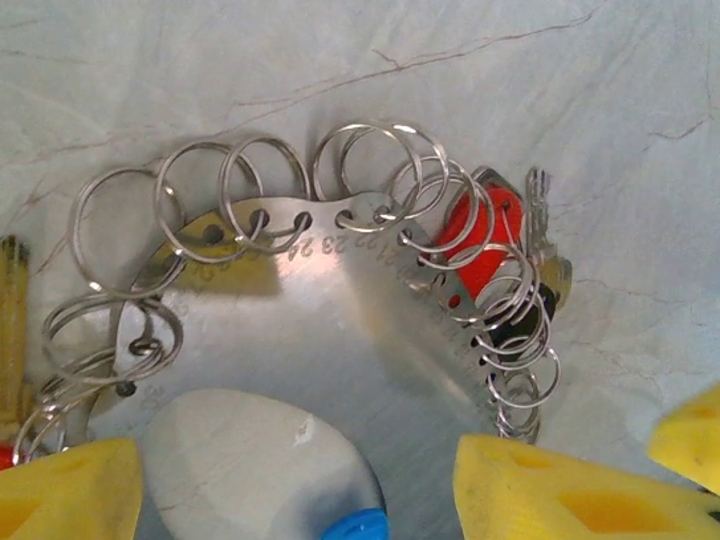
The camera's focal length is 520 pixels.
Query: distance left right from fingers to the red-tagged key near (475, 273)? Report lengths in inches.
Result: Right 2 inches.
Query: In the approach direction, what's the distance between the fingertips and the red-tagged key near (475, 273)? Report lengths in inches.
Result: About 2 inches.
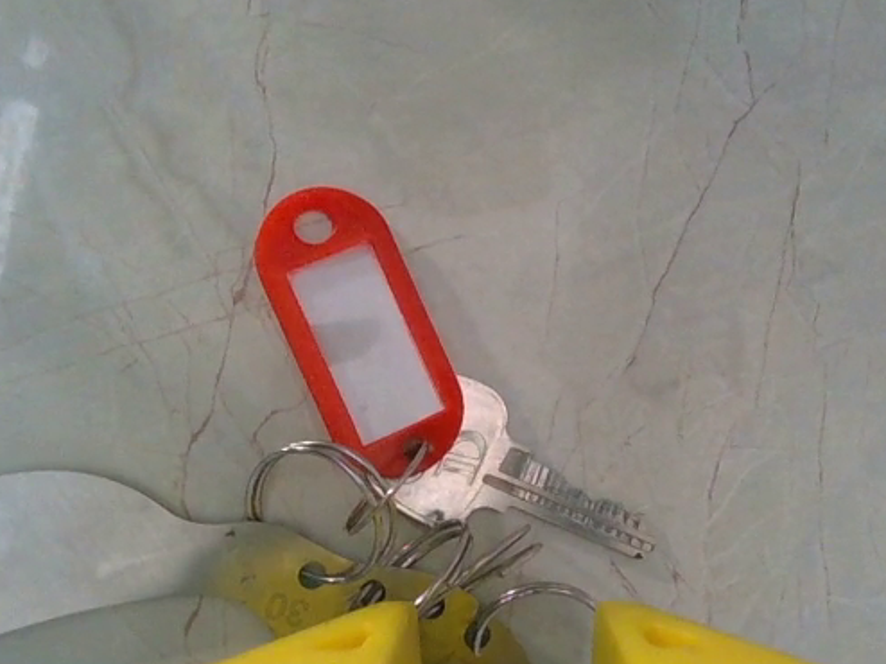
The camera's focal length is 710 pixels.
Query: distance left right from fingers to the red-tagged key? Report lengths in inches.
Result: Left 1 inch.
